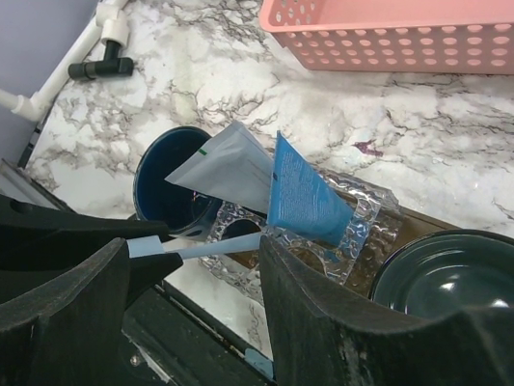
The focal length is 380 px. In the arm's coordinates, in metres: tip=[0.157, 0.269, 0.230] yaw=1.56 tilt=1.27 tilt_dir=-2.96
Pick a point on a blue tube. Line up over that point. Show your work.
Blue tube: pixel (307, 200)
Where the gripper would land: (343, 291)
Gap right in the image ≈ 0.027 m (measured in the arm's xy plane; from this camera angle, the point appears left of the landing spot)
Gap up in the image ≈ 0.031 m
Image right, in the arm's axes = (cos(yaw), sin(yaw)) = (cos(1.56), sin(1.56)) = (0.011, 1.000)
Image up, in the arm's axes = (-sin(yaw), cos(yaw)) = (-1.000, 0.011)
Move = gap right × image right + gap up × image up = 0.027 × (0.011, 1.000) + 0.031 × (-1.000, 0.011) = (-0.031, 0.027) m
New position = tip + move = (0.157, 0.269) + (-0.031, 0.027) = (0.126, 0.296) m
Distance to move = √((-0.031)² + 0.027²) = 0.041 m
Already lined up (within 0.02 m)? 0.041 ≥ 0.02, so no
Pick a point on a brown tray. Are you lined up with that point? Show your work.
Brown tray: pixel (378, 252)
Where the gripper would land: (343, 291)
Gap right in the image ≈ 0.043 m
Gap up in the image ≈ 0.016 m
Image right, in the arm's axes = (cos(yaw), sin(yaw)) = (cos(1.56), sin(1.56)) = (0.011, 1.000)
Image up, in the arm's axes = (-sin(yaw), cos(yaw)) = (-1.000, 0.011)
Move = gap right × image right + gap up × image up = 0.043 × (0.011, 1.000) + 0.016 × (-1.000, 0.011) = (-0.016, 0.043) m
New position = tip + move = (0.157, 0.269) + (-0.016, 0.043) = (0.141, 0.312) m
Distance to move = √((-0.016)² + 0.043²) = 0.046 m
Lined up (within 0.02 m)? 0.046 ≥ 0.02, so no
